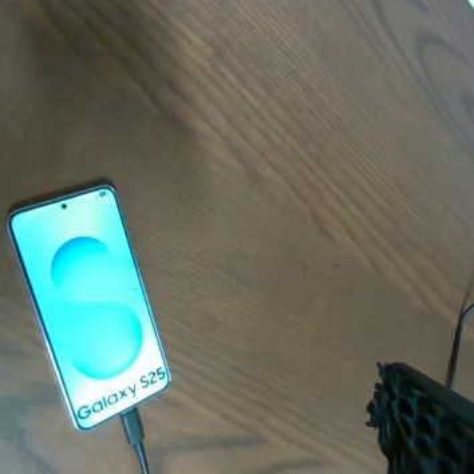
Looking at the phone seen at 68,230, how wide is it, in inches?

2.7

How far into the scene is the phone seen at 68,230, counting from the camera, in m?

0.268

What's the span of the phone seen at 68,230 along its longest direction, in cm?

14.5

